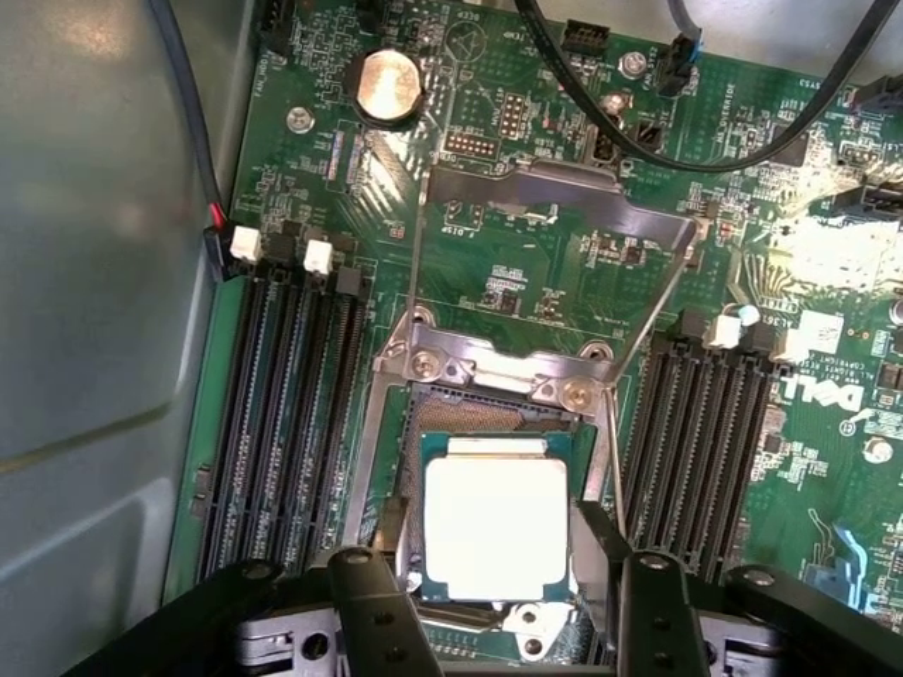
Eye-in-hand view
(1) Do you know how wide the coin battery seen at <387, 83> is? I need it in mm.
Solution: 22
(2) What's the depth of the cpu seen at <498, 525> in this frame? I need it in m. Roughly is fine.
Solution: 0.16
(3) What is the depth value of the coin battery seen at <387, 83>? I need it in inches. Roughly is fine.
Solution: 6
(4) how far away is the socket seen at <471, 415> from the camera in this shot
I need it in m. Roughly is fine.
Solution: 0.17
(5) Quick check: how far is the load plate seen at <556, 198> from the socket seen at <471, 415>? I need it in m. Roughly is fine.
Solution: 0.07
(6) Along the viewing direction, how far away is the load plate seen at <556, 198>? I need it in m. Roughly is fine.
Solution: 0.12
